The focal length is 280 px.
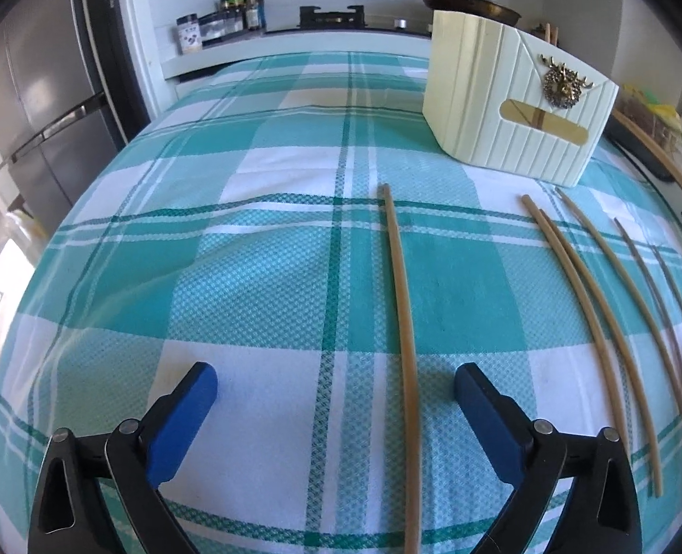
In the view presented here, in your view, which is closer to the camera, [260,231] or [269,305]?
[269,305]

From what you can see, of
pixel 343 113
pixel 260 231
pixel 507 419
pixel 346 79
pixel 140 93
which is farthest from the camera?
pixel 140 93

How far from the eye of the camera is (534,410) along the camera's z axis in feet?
0.316

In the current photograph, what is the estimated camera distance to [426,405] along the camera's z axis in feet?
0.335

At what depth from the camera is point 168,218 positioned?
166 millimetres

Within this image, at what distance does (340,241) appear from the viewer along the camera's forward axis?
0.151 m

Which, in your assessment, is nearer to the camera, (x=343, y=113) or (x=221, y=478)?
(x=221, y=478)

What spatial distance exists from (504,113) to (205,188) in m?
0.233

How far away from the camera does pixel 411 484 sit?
0.269 ft

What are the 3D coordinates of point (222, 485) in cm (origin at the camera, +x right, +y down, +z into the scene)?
(-4.5, 8.0, 8.0)

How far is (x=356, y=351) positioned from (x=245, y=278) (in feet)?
0.215

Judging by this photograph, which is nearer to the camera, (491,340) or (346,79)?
(491,340)

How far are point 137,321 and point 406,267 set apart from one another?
144mm

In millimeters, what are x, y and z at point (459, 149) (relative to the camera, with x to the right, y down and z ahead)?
(96, -103, 200)

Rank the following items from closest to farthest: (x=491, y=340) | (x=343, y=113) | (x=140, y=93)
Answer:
(x=491, y=340) → (x=343, y=113) → (x=140, y=93)

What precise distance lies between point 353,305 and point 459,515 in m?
0.104

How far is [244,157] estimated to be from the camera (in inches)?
8.09

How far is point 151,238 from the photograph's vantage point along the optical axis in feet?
0.509

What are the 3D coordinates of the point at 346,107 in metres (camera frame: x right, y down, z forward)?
(0.007, -0.182, 0.267)

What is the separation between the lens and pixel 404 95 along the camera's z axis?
301 millimetres

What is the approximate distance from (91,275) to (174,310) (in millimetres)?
89

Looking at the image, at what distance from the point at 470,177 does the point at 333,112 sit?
0.507 feet

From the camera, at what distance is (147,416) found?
0.065 metres
